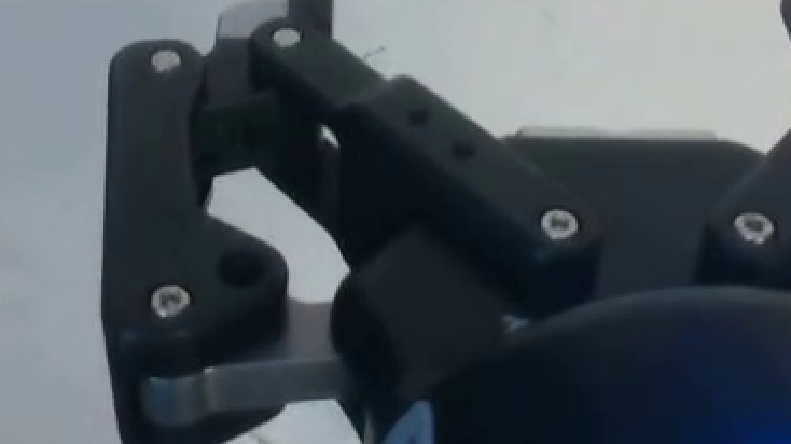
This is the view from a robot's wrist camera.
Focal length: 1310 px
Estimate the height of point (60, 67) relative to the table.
Its height is 0.0 inches.
